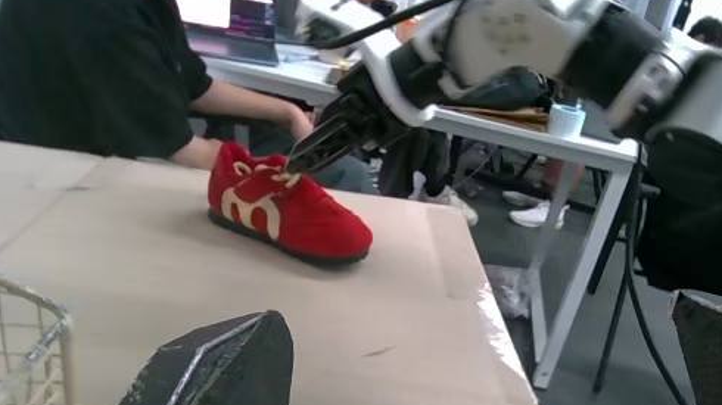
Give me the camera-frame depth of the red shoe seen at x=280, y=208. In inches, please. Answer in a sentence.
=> Its depth is about 19.0 inches.
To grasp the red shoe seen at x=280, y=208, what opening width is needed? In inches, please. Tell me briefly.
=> Around 2.5 inches, I'd say.
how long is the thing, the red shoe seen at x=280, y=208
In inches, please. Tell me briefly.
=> close to 5.8 inches
